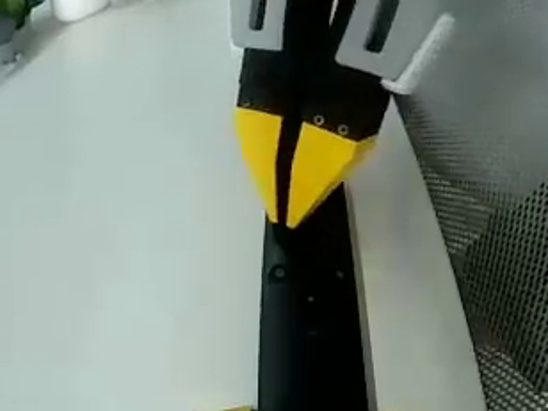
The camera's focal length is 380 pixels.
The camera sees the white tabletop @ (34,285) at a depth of 0.168 m.
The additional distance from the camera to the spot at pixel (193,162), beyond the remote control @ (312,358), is 0.101 m.
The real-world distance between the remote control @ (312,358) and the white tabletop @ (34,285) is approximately 0.150 m.
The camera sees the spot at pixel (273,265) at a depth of 0.149 m.
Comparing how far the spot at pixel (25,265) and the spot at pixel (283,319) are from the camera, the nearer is the spot at pixel (283,319).
